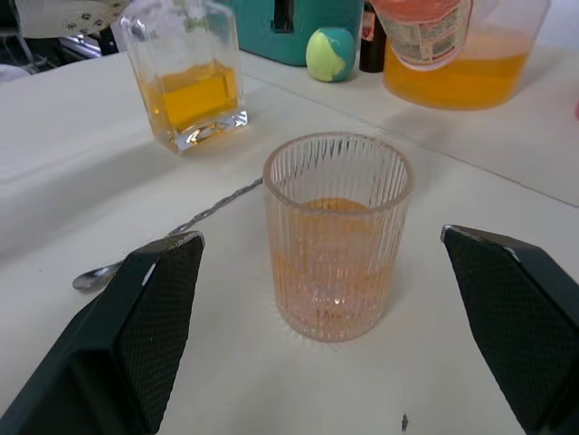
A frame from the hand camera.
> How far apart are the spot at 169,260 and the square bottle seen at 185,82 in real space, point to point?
29.3 centimeters.
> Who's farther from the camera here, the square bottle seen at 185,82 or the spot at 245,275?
The square bottle seen at 185,82.
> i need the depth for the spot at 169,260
7.7 centimeters.
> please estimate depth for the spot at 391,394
17.3 centimeters.
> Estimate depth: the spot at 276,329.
20.6 centimeters.
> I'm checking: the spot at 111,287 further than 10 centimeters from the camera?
Nope.
